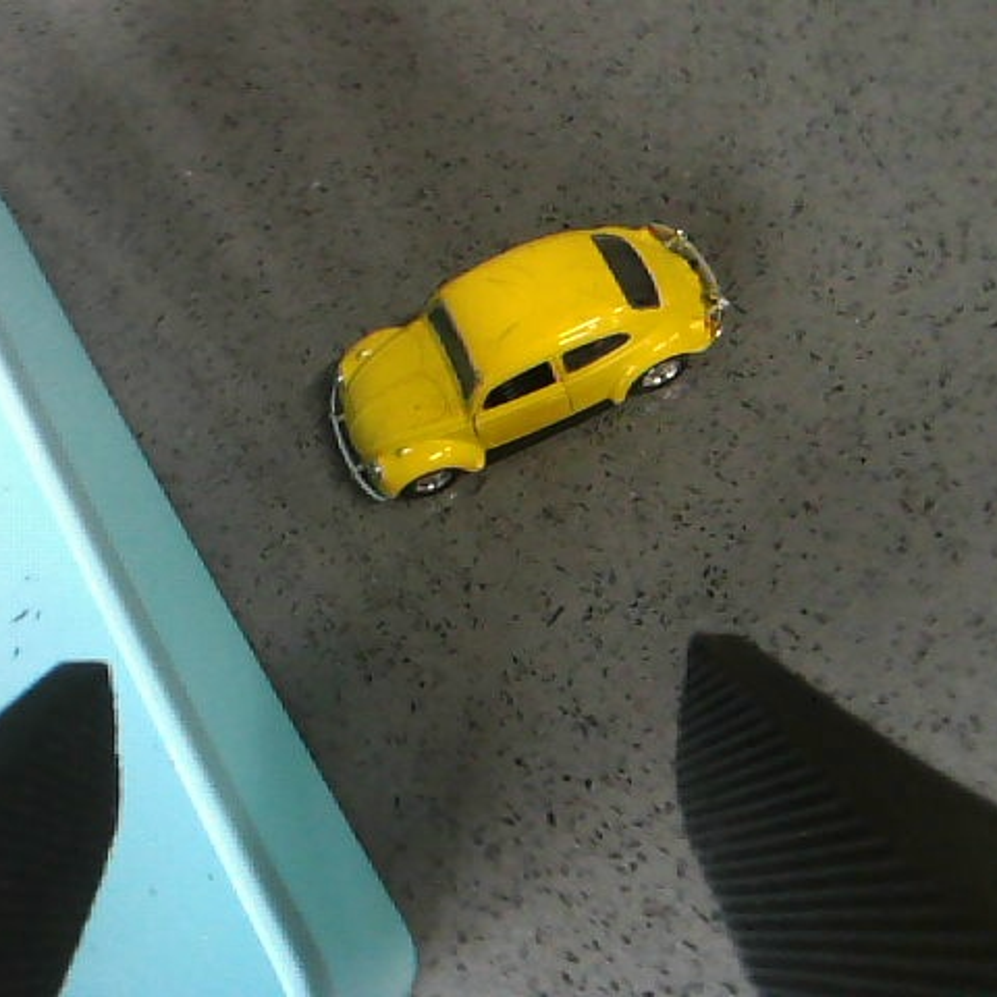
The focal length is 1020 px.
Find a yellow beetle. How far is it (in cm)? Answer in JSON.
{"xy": [578, 320], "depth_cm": 25.6}
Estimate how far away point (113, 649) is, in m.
0.29
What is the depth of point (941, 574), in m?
0.25
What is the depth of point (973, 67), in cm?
29.4
